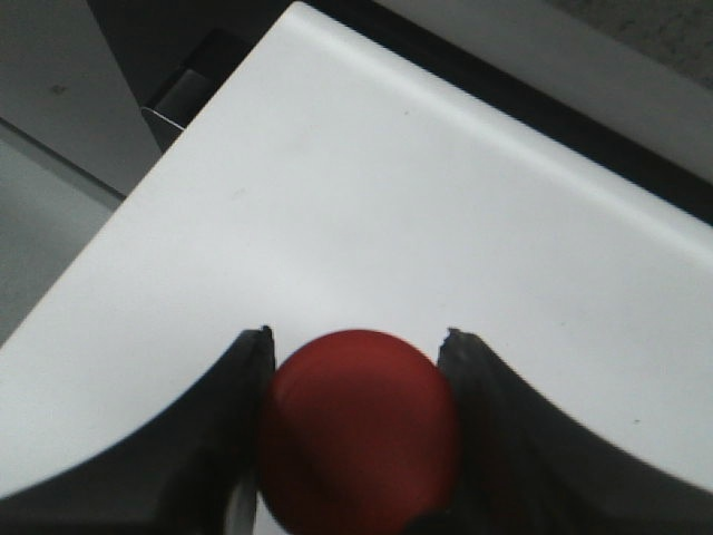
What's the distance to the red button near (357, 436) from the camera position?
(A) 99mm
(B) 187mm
(A) 99mm
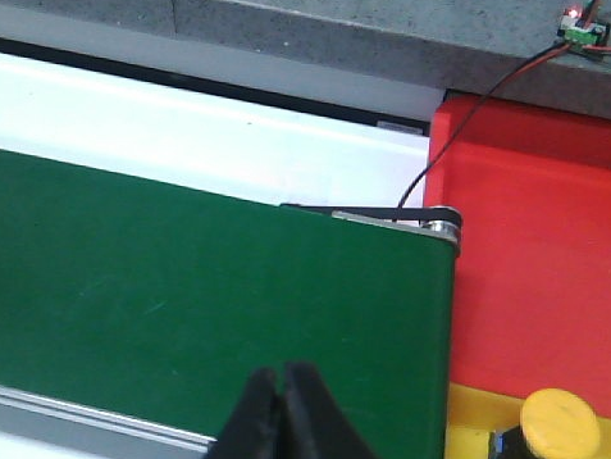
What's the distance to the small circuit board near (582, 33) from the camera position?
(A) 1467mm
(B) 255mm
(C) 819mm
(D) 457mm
(D) 457mm
